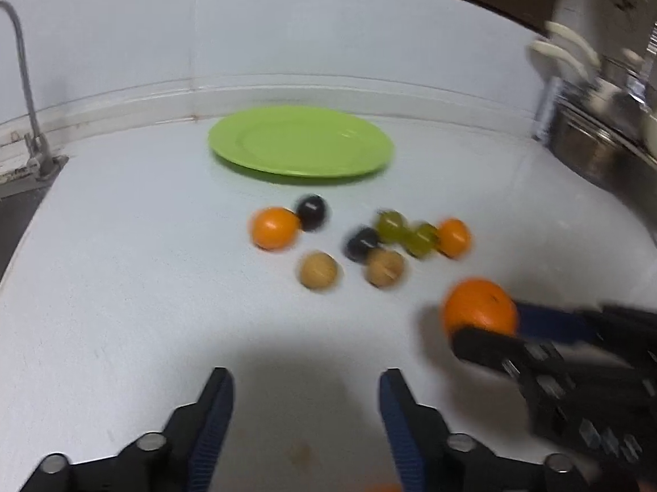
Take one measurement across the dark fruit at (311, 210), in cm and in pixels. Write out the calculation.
Physical span ≈ 2.8 cm
Edges: (306, 196), (318, 228)
Span in pixels = √((318 − 306)² + (228 − 196)²) = 34 px
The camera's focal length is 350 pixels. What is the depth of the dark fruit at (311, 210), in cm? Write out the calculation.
Depth = focal length × physical span / span in pixels = 350 × 2.8 / 34 = 28.8 cm
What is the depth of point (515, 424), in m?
0.173
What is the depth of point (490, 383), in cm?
19.4
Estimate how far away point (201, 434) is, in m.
0.080
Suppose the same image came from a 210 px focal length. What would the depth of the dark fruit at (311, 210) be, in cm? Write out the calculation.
Depth = focal length × physical span / span in pixels = 210 × 2.8 / 34 = 17.3 cm
